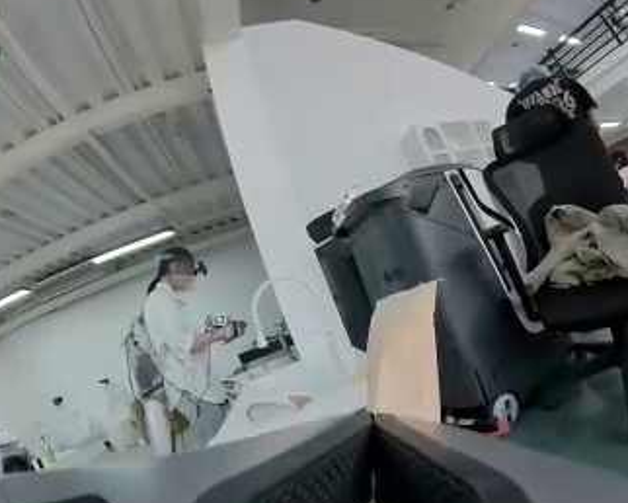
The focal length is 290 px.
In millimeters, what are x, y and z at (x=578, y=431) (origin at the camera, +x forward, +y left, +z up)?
(579, -792, -561)

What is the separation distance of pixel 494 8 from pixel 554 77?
494.8cm

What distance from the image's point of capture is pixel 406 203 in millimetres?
1012

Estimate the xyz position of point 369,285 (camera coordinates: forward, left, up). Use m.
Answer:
(1.320, -0.250, -0.155)

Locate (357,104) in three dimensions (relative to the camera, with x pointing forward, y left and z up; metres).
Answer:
(2.613, -0.369, 1.385)

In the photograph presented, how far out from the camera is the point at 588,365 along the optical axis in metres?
0.721

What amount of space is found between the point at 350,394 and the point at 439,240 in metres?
0.636

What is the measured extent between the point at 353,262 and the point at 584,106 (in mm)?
1434

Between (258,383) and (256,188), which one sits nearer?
(258,383)

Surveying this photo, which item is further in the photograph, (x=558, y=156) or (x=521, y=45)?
(x=521, y=45)

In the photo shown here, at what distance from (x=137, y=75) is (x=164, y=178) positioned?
1470mm

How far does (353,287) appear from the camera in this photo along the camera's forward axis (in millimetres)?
1530

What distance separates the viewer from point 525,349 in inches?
35.44

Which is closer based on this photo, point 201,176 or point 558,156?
point 558,156

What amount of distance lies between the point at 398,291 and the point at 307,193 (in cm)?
145.4

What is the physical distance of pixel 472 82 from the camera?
2.893m

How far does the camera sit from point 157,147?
2665mm

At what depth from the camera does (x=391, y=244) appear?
1080 mm

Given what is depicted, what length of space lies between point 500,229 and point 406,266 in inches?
14.38

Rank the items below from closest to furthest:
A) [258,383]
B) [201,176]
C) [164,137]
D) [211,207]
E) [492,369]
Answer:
[492,369]
[258,383]
[164,137]
[201,176]
[211,207]

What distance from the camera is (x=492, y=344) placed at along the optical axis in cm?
89.6

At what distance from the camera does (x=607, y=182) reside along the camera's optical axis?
75.4 cm

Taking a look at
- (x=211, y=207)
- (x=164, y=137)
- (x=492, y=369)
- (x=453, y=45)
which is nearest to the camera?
(x=492, y=369)
